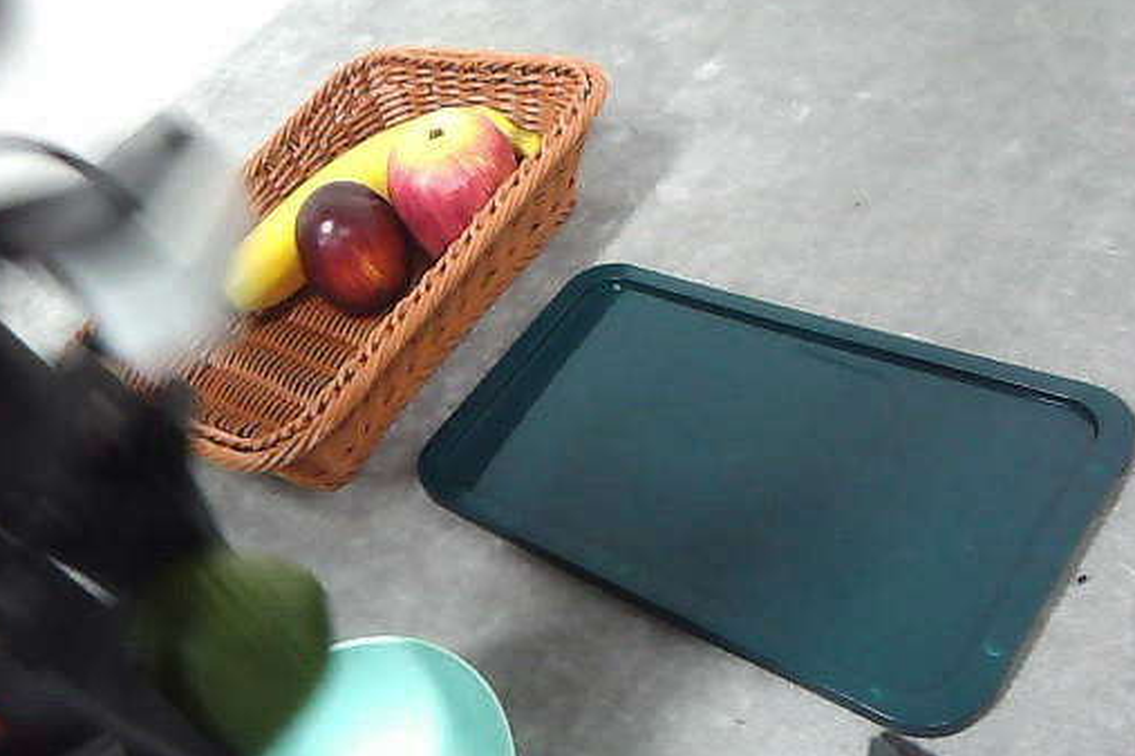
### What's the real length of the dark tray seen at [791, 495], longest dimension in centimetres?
27.1

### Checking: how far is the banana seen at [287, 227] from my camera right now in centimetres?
55.3

